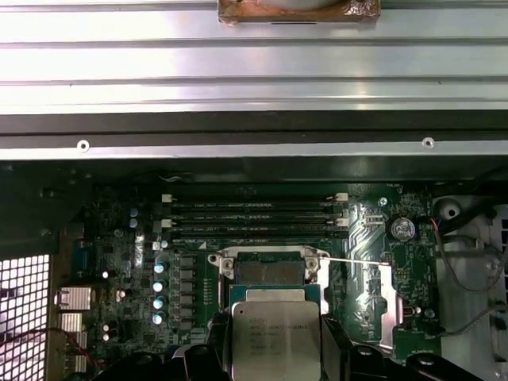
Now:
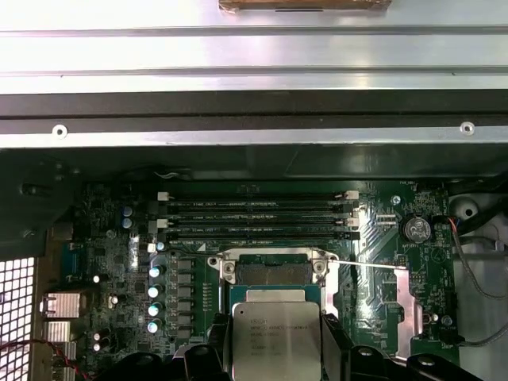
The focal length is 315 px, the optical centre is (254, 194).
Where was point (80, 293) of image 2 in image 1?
[91, 287]
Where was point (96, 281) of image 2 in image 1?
[105, 276]
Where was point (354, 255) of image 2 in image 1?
[344, 252]
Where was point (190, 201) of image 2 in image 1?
[191, 202]
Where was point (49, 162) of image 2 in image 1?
[65, 168]
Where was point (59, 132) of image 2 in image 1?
[83, 146]
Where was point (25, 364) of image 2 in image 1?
[42, 352]
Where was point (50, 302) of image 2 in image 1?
[63, 295]
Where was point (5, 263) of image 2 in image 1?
[24, 260]
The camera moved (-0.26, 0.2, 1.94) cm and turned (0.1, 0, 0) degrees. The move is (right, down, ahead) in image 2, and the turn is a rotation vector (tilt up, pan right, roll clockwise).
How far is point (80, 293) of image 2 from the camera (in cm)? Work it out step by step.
In image 1: (91, 287)
Lens distortion: small
Without the rotation = (91, 287) rotated by (-0.1, 0, 0) degrees = (91, 288)
Shift in x = 91 - 80 = 11 px
Pixels from centre = 91 - 254 = -163 px
Depth = (focal length * move right - pixels from centre * move ahead) / shift = (315 * (-0.26) - (-163) * 1.94) / 11 = (-81.9 - (-316.22)) / 11 = 234.32 / 11 = 21.3 cm
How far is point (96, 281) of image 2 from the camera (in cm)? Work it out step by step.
In image 1: (105, 276)
Lens distortion: small
Without the rotation = (105, 276) rotated by (-0.1, 0, 0) degrees = (105, 277)
Shift in x = 105 - 96 = 9 px, too small to triangulate
Estimated depth: about 23.5 cm
